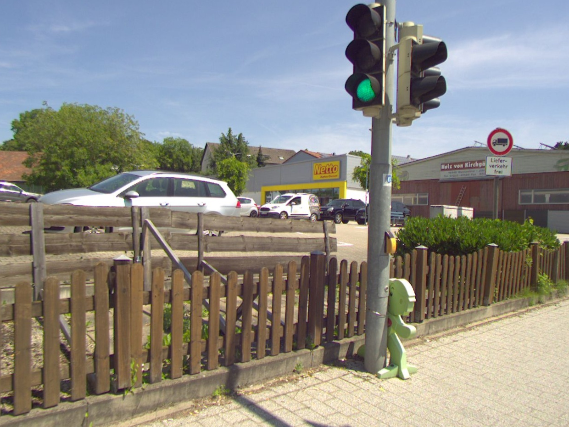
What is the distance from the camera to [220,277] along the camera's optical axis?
624 centimetres

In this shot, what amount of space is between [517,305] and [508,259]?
726 millimetres

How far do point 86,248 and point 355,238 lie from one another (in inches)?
430

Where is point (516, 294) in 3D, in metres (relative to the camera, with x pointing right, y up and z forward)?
(3.57, -1.21, 7.32)

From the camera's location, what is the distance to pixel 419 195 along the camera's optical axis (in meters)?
50.3

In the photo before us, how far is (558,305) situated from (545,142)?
1532 inches

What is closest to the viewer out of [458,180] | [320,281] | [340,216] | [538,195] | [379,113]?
[379,113]

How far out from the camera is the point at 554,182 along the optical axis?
1615 inches

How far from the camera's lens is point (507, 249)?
295 inches

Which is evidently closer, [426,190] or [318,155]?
[426,190]

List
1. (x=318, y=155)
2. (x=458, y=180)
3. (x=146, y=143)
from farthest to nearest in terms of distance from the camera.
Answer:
(x=146, y=143)
(x=318, y=155)
(x=458, y=180)

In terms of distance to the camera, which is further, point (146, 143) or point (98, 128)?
point (146, 143)

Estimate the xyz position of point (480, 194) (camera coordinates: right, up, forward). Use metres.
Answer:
(18.79, 1.68, 45.46)

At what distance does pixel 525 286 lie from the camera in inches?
299

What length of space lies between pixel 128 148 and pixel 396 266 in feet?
226

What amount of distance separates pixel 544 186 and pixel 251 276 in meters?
42.4

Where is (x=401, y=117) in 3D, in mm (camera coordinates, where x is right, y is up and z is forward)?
(1048, 834, 4217)

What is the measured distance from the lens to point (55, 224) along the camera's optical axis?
4.44 metres

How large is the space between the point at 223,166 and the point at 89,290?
31.9 meters

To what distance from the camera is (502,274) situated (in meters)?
6.89

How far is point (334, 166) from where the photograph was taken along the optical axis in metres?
50.3

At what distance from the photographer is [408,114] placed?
3.99 meters

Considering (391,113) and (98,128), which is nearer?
(391,113)
